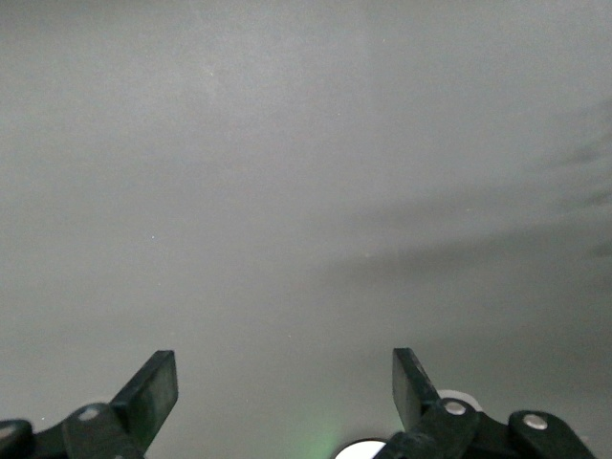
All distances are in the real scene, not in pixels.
Euclidean distance point x=98, y=39 to point x=80, y=302 ... 0.40 meters.
camera range to point x=98, y=39 ... 0.49 meters.
point x=466, y=92 depth estimate ... 0.48 meters.
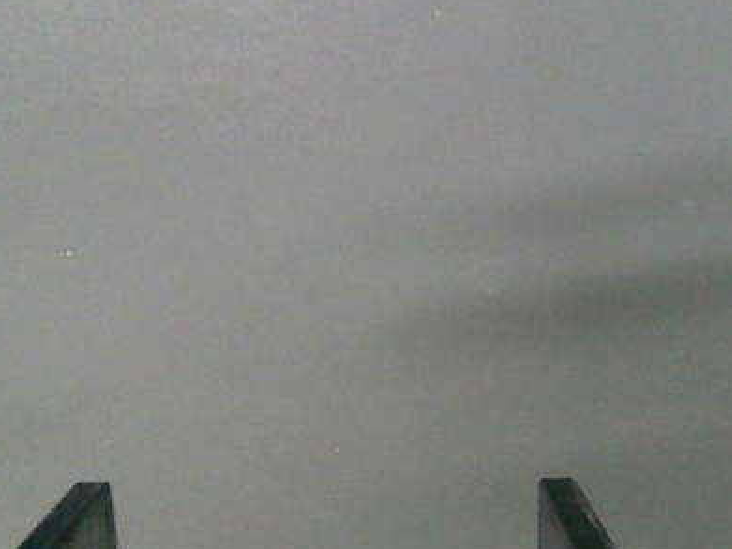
Euclidean distance point x=319, y=96 to point x=412, y=261 ... 0.14 meters.
camera range to point x=646, y=29 ... 0.49 meters.
point x=448, y=280 depth estimate ... 0.55 meters.
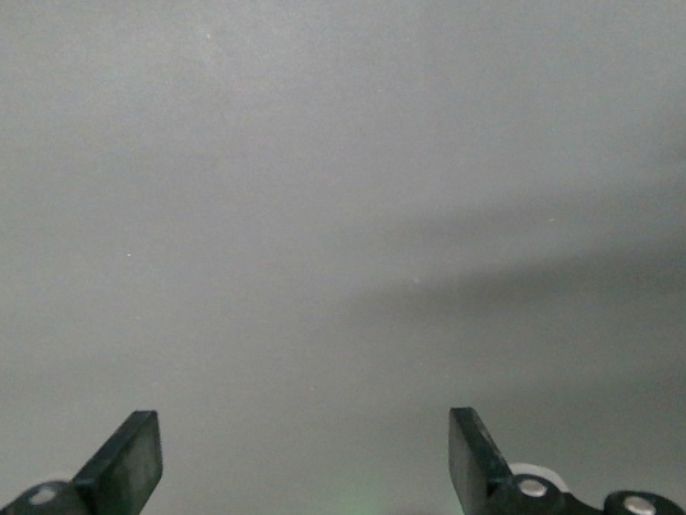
Euclidean distance point x=475, y=348 to point x=602, y=69 ... 0.32 meters.
camera range to point x=602, y=69 ... 0.48 meters.
point x=673, y=316 depth estimate ... 0.56 meters.
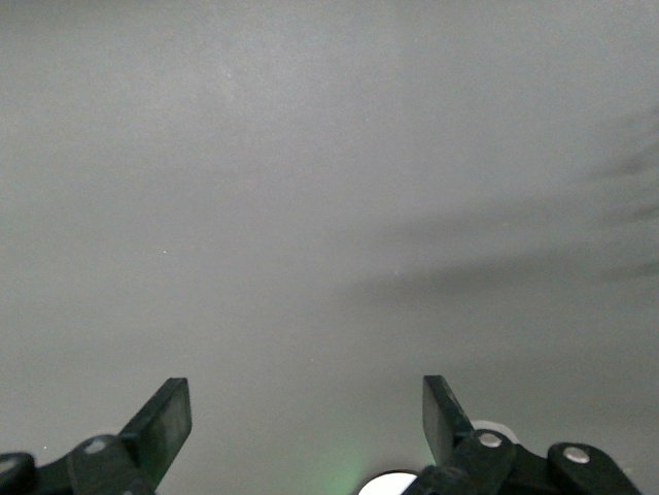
Euclidean distance point x=228, y=442 to point x=515, y=75 ... 0.68 meters.
camera range to point x=515, y=75 ... 0.47 meters.
point x=228, y=442 depth estimate ... 0.65 meters.
